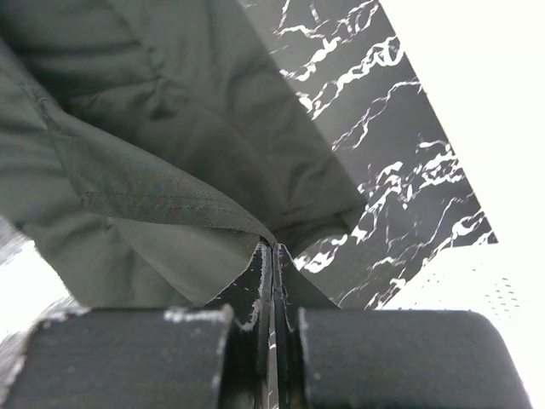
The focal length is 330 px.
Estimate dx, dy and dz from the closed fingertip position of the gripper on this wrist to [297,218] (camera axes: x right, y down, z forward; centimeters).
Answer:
(2.3, -0.9, 17.3)

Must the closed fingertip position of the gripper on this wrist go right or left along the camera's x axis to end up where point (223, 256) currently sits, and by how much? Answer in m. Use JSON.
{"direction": "left", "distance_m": 0.029}

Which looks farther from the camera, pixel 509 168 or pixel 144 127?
pixel 509 168

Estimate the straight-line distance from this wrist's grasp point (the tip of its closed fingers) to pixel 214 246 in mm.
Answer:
57

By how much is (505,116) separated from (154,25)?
355 mm

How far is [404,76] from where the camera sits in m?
0.35

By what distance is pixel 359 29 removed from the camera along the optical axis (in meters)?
0.33

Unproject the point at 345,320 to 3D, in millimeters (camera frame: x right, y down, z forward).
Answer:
(7, 11, 34)

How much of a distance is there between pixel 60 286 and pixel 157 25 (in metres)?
0.22

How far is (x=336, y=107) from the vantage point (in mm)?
326

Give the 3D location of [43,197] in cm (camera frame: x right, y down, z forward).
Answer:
(-17.8, -0.8, 25.3)

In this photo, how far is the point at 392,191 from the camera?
35.6 centimetres

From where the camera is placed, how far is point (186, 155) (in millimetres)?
283

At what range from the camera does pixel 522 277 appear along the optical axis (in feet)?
1.15

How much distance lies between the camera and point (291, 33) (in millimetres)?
304

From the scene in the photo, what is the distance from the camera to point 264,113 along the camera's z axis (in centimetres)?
30.2

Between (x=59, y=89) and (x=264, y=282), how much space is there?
0.25 metres

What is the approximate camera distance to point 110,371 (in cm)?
3.1

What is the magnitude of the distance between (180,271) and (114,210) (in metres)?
0.06

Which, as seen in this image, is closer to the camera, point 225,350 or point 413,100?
point 225,350

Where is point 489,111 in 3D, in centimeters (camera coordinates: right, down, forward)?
(23.2, -10.6, 35.9)

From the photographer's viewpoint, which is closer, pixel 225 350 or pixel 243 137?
pixel 225 350

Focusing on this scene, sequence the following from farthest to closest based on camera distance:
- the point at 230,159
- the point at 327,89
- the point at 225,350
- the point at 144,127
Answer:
the point at 327,89, the point at 230,159, the point at 144,127, the point at 225,350

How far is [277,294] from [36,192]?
0.807 feet

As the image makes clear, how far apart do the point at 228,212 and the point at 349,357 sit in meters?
0.13

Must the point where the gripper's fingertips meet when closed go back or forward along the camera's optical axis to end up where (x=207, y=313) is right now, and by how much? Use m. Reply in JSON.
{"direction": "back", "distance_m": 0.114}

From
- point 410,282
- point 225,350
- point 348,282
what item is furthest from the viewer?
point 410,282
